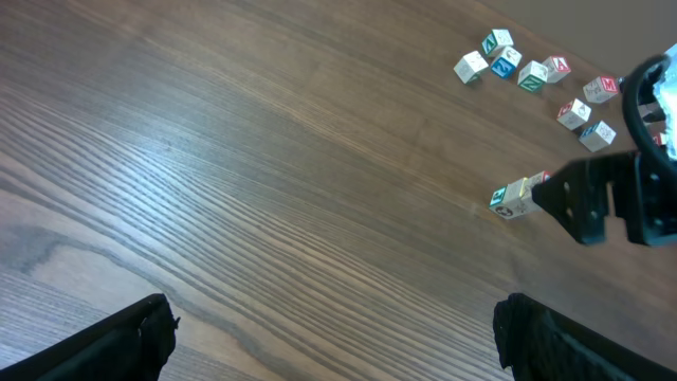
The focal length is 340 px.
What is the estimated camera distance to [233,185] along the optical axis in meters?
0.38

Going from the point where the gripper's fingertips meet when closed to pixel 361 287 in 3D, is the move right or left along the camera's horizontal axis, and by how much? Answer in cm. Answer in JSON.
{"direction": "right", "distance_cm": 2.5}

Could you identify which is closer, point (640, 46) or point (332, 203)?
point (332, 203)

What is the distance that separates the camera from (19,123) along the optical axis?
35.2 cm

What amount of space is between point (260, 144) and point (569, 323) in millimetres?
371

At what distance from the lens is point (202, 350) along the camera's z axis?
0.32 m

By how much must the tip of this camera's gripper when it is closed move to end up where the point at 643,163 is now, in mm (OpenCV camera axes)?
(212, -53, 140)

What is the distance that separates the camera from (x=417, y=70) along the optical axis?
0.50 m

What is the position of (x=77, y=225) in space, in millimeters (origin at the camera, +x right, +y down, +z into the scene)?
(-256, 34, 332)

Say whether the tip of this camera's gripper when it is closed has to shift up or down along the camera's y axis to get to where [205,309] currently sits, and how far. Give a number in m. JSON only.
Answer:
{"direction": "down", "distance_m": 0.082}

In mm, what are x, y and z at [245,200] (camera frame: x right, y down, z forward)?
(-103, 10, 379)

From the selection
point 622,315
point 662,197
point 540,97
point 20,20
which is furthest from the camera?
point 540,97

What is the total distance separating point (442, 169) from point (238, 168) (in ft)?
0.85

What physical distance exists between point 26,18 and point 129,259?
1.025 ft

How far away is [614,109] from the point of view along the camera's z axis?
58.4 cm

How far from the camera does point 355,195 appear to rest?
1.353 feet

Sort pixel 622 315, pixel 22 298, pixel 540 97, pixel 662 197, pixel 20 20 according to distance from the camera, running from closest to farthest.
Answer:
pixel 662 197 → pixel 22 298 → pixel 20 20 → pixel 622 315 → pixel 540 97

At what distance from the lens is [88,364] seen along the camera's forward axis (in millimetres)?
65

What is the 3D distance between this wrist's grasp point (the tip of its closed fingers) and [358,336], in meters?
0.29

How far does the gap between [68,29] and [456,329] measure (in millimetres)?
569

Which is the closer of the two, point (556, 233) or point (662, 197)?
point (662, 197)

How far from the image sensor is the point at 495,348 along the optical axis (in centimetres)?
38.9

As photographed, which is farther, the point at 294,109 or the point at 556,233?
the point at 556,233

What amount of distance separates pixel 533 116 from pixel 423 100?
187 mm

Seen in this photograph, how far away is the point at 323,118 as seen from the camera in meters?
0.44

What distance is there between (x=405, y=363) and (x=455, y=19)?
52.2cm

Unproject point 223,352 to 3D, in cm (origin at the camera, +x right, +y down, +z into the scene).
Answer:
(-11.0, 15.4, 32.5)
